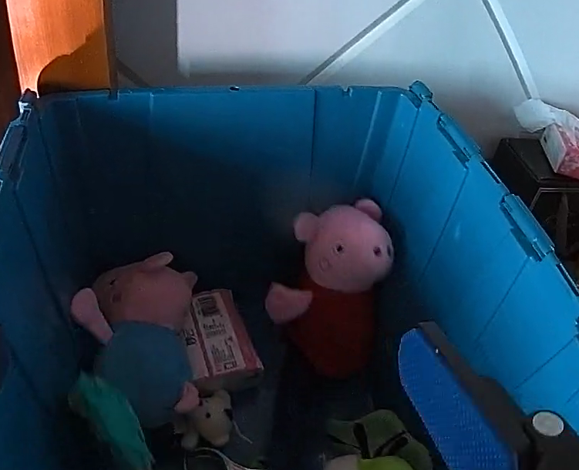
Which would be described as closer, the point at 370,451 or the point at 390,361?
the point at 370,451

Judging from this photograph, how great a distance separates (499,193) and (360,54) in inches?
11.78

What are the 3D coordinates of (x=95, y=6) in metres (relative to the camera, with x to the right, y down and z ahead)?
(-0.166, -0.203, 0.360)

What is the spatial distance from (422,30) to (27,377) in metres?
0.578

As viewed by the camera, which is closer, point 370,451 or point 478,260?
point 478,260

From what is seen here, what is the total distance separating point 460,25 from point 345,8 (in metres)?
0.170

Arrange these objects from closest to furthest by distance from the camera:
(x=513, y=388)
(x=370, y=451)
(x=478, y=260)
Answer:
1. (x=513, y=388)
2. (x=478, y=260)
3. (x=370, y=451)

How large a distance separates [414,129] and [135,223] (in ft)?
1.029

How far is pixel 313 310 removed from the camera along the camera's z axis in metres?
0.516

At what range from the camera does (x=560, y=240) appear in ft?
2.298

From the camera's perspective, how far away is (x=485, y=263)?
369 millimetres

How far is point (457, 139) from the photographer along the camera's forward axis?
1.327 ft

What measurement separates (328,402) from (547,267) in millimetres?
305

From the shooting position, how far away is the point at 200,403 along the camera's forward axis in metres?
0.465

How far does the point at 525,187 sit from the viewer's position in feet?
2.122

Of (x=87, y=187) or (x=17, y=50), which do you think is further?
(x=87, y=187)

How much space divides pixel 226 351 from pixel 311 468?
15.8cm

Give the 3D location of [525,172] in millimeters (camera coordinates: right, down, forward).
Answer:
(356, -82, 643)

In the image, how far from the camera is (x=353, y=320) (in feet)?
1.697

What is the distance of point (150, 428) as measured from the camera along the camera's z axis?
456mm

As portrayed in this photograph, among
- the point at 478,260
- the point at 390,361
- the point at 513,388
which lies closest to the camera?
the point at 513,388

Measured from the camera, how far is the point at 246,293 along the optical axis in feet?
1.949

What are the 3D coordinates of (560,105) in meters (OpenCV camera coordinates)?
(0.473, -0.201, 0.696)
